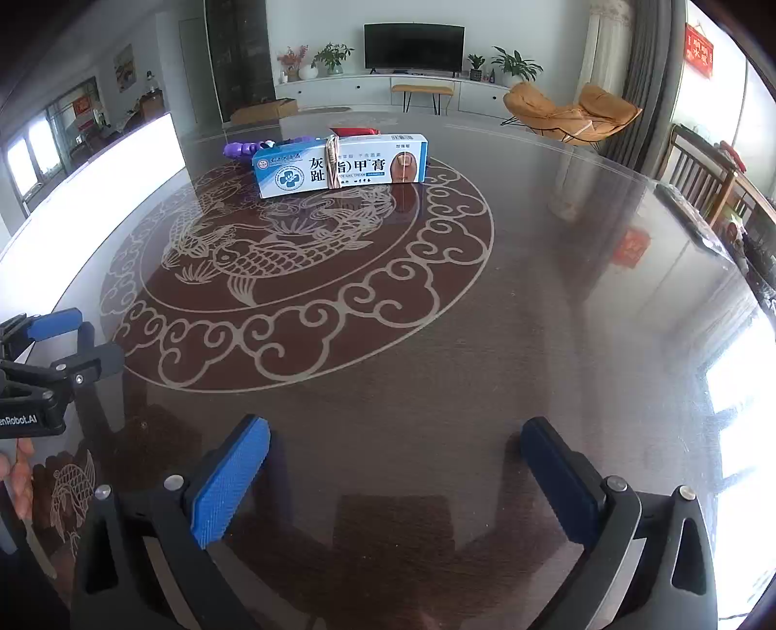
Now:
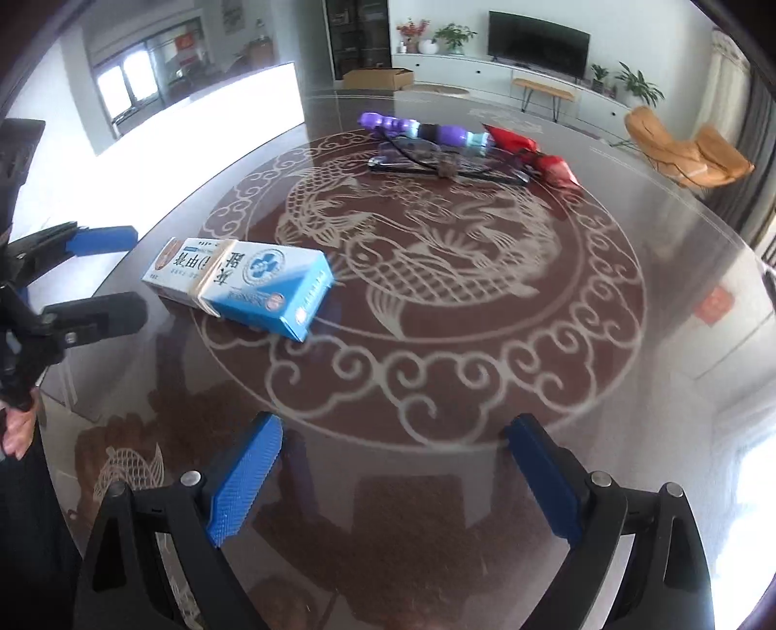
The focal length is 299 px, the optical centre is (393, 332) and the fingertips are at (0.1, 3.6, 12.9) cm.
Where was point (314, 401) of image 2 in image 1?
[192, 372]
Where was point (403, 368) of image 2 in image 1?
[256, 327]
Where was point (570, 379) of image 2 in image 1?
[409, 300]
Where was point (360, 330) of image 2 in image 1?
[223, 310]
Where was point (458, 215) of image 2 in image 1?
[302, 206]
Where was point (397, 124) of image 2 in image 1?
[254, 147]
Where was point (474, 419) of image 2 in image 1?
[319, 351]
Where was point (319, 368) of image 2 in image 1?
[195, 345]
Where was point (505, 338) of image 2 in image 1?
[341, 283]
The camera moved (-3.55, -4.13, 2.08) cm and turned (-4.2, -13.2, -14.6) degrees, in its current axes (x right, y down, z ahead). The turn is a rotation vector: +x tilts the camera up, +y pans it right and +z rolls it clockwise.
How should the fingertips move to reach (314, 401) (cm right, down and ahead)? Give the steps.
Same point in image 1: (192, 372)
Lens distortion: significant, but it mostly cancels in the depth
With the camera's turn undone = (192, 372) rotated by (4.2, 13.2, 14.6) degrees = (279, 309)
Disparity in y = 309 − 401 = -92 px
Pixels from centre = 309 − 332 = -23 px
Depth = (focal length × move down − pixels from centre × move ahead) / disparity = (299 × (-4.13) − (-23) × 2.08) / (-92) = (-1234.87 − (-47.84)) / (-92) = -1187.03 / (-92) = 12.9 cm
Right of the camera ≈ -3.5 cm
Down from the camera ≈ 3.1 cm
From the fingertips = (right, down, depth) − fingertips = (-3.5, 3.1, 12.9) − (0.1, 3.6, 12.9) = (-3.6, -0.5, 0.0) cm
Would the fingertips close on that exact spot? maybe
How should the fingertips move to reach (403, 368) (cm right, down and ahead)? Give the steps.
Same point in image 1: (256, 327)
Lens distortion: small
With the camera's turn undone = (256, 327) rotated by (4.2, 13.2, 14.6) degrees = (339, 282)
Disparity in y = 282 − 368 = -86 px
Pixels from centre = 282 − 332 = -50 px
Depth = (focal length × move down − pixels from centre × move ahead) / disparity = (299 × (-4.13) − (-50) × 2.08) / (-86) = (-1234.87 − (-104)) / (-86) = -1130.87 / (-86) = 13.1 cm
Right of the camera = (x − centre x) × depth / focal length = (403 − 393) × 13.1 / 299 = 0.4 cm
Down from the camera = (y − centre y) × depth / focal length = (368 − 332) × 13.1 / 299 = 1.6 cm
From the fingertips = (right, down, depth) − fingertips = (0.4, 1.6, 13.1) − (0.1, 3.6, 12.9) = (0.3, -2.0, 0.2) cm
Would the fingertips close on that exact spot? no
